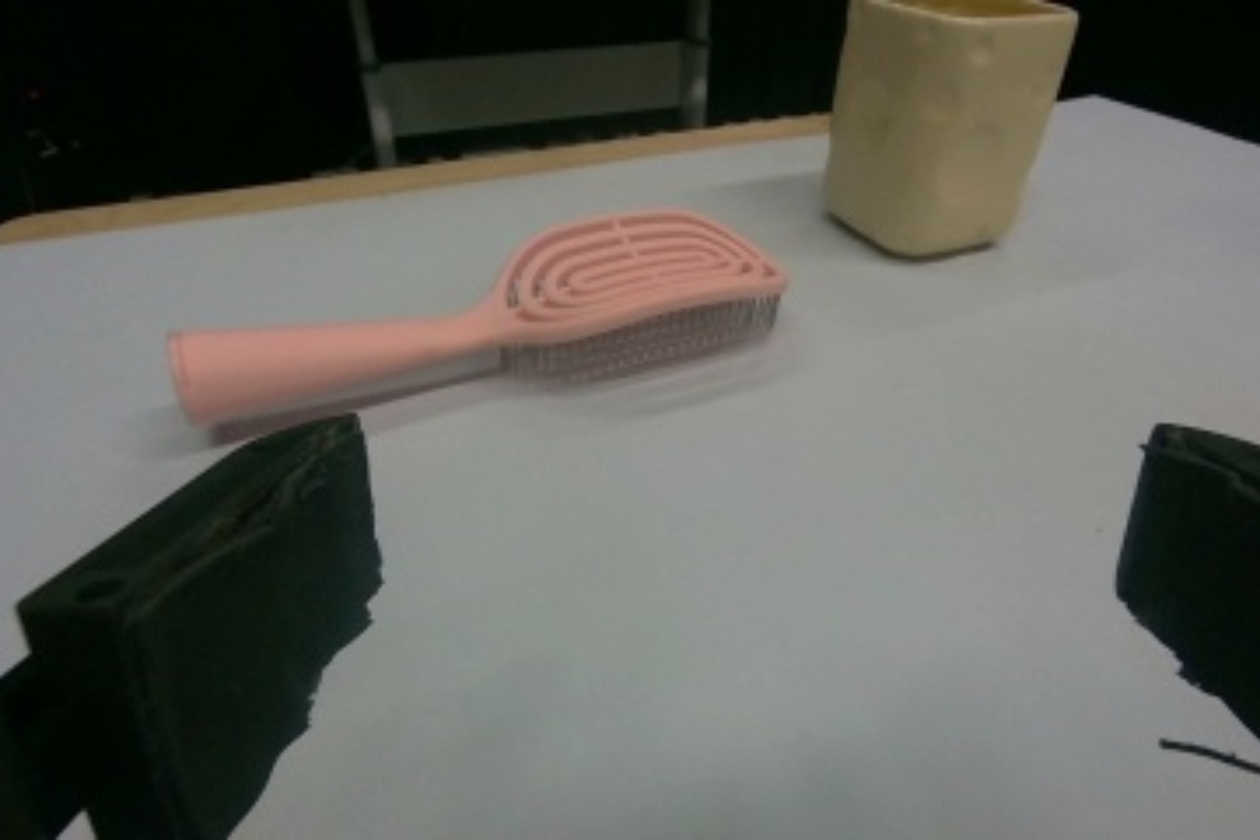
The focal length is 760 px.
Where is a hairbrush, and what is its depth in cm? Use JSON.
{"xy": [512, 316], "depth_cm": 27.8}
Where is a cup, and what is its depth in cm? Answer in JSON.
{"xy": [946, 120], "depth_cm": 33.5}
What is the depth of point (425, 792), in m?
0.165
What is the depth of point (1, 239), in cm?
40.9
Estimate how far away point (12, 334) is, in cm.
29.9
